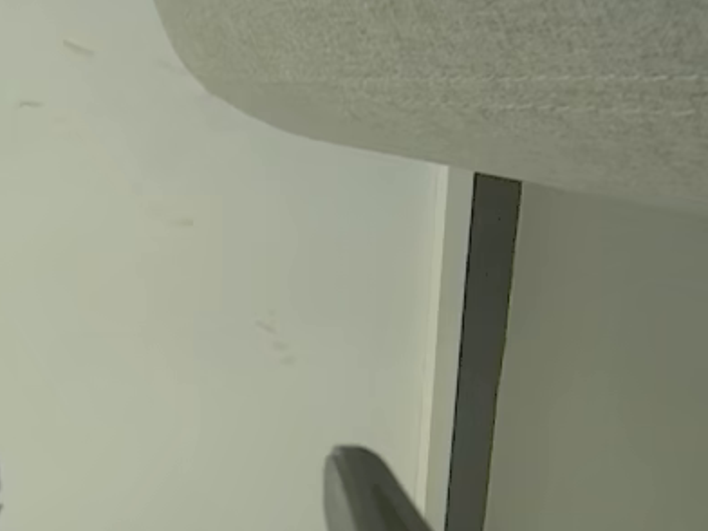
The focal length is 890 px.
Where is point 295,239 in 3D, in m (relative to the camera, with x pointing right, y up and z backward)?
(-0.045, 0.019, -0.686)

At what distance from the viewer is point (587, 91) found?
200 mm

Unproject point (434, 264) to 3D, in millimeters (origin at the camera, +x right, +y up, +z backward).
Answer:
(61, -1, -736)

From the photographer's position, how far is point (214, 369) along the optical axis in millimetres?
686

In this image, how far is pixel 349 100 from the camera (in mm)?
311

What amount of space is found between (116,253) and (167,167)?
0.07 meters

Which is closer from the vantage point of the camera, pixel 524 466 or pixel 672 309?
pixel 672 309

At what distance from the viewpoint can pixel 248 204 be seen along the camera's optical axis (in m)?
0.67

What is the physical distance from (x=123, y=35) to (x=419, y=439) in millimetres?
406

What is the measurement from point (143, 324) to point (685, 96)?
527mm

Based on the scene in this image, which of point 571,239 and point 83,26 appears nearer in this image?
point 83,26

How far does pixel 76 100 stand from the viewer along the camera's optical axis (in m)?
0.60

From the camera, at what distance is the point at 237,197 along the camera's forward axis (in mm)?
662

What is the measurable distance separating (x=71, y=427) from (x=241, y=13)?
1.371 feet

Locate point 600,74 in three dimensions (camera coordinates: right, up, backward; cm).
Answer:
(4.7, 3.6, -19.4)

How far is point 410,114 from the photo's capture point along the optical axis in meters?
0.28

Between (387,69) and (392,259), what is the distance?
458 mm

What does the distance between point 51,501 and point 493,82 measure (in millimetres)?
556

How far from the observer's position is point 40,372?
0.63m

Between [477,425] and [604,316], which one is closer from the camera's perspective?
[604,316]

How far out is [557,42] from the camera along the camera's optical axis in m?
0.20
